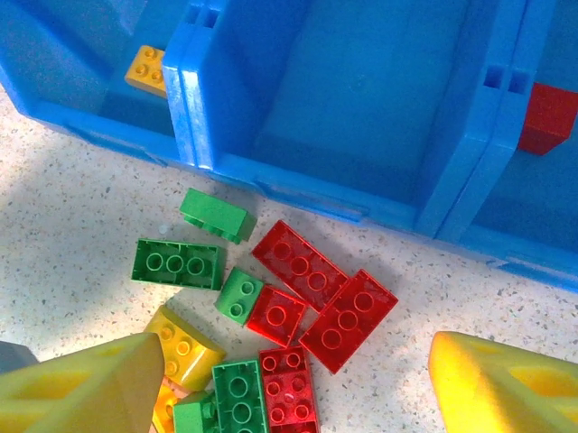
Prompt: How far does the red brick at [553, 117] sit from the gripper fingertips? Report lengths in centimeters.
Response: 23.5 centimeters

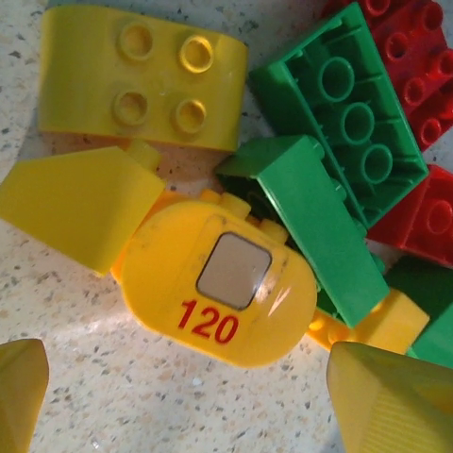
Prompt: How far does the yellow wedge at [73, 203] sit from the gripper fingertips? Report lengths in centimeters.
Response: 4.8 centimeters

